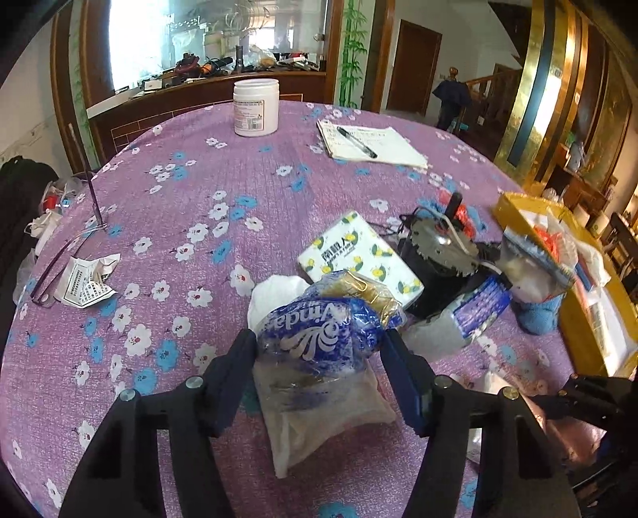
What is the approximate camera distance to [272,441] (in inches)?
4.32

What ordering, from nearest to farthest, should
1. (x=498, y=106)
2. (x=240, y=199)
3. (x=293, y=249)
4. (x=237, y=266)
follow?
(x=237, y=266), (x=293, y=249), (x=240, y=199), (x=498, y=106)

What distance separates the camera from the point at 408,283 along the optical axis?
14.1cm

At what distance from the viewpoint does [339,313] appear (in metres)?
0.110

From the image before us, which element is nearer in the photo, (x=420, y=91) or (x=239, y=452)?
(x=239, y=452)

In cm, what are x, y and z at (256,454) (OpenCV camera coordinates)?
(-3.5, 10.4, 10.5)

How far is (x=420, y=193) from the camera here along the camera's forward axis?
0.303m

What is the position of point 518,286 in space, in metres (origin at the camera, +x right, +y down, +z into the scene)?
(0.139, 0.012, 0.129)

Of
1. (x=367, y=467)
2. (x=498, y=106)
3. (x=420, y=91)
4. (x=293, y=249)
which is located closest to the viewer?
(x=367, y=467)

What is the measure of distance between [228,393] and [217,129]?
50.6 cm

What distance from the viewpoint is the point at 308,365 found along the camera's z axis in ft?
0.353

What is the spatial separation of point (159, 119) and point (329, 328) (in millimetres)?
1215

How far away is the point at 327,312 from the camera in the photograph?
0.111 m

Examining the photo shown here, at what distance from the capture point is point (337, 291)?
0.403ft

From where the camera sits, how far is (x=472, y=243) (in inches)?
6.21

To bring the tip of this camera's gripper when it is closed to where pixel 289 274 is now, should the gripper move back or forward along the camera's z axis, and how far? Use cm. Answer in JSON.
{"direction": "forward", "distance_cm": 6.1}

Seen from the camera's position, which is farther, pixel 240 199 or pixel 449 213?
pixel 240 199

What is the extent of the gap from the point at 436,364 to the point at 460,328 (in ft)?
0.201

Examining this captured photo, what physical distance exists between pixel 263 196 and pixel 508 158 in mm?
2334

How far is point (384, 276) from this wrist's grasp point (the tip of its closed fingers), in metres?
0.053

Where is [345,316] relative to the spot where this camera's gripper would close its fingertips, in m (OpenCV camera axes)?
(0.012, -0.013, -0.021)

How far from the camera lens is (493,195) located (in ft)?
1.146

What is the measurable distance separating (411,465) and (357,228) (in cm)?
15.9

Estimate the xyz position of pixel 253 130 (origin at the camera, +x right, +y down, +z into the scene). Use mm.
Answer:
(-119, -254, 388)

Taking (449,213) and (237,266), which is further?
(237,266)

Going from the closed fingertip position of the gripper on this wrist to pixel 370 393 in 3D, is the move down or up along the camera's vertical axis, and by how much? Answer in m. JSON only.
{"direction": "down", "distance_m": 0.033}

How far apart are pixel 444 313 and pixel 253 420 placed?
120 mm
